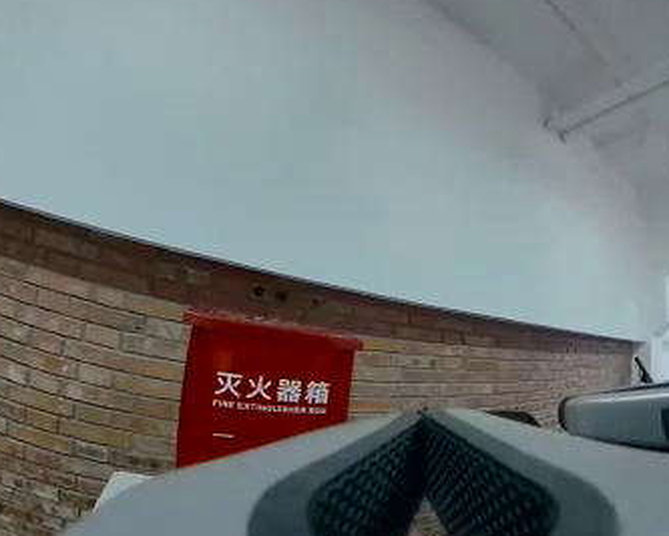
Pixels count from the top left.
Seen from the camera, the surface at (442, 55) lies at a depth of 1.33 m.
The distance from the camera to the surface at (473, 278) is 1.19 m.
Of the two, the surface at (316, 306) and the surface at (436, 49), the one nearest the camera is the surface at (316, 306).
